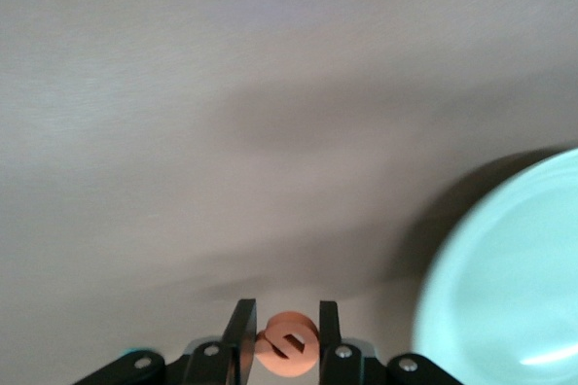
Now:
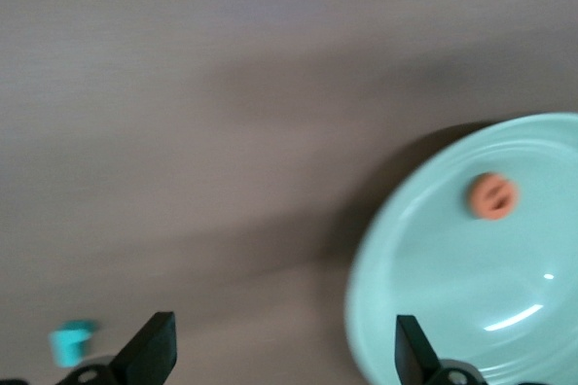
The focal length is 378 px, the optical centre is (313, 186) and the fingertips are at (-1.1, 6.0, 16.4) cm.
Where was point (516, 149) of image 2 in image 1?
out of view
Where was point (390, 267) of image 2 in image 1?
[451, 301]
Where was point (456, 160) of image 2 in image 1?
[521, 189]
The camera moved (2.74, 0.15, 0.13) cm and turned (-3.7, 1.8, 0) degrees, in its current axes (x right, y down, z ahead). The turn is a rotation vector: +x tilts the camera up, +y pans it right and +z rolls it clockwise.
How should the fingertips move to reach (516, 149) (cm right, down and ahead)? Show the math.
Match in image 1: out of view, so can't triangulate
Estimated depth ≈ 20.2 cm
Right of the camera = (x − centre x) × depth / focal length = (516 − 313) × 20.2 / 378 = 10.8 cm
Down from the camera = (y − centre y) × depth / focal length = (149 − 186) × 20.2 / 378 = -2.0 cm
Offset = (right, down, depth) − fingertips = (10.8, -2.0, 20.2) − (-1.1, 6.0, 16.4) = (11.9, -8.0, 3.8) cm
If I closed now, would that point be between the fingertips? no
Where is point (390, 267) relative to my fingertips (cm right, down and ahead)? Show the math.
Match in image 1: (451, 301)
Lens distortion: small
Corrected for the turn = (451, 301) rotated by (3.7, -1.8, 0) degrees = (435, 274)
Disparity in x = 435 − 390 = 45 px
Pixels from centre = 435 − 313 = 122 px
Depth = (focal length × move right − pixels from centre × move ahead) / disparity = (378 × 2.74 − 122 × 0.13) / 45 = (1035.72 − 15.86) / 45 = 1019.86 / 45 = 22.7 cm
Right of the camera = (x − centre x) × depth / focal length = (390 − 313) × 22.7 / 378 = 4.6 cm
Down from the camera = (y − centre y) × depth / focal length = (267 − 186) × 22.7 / 378 = 4.9 cm
Offset = (right, down, depth) − fingertips = (4.6, 4.9, 22.7) − (-1.1, 6.0, 16.4) = (5.7, -1.1, 6.3) cm
If I closed now, would that point be between the fingertips? no
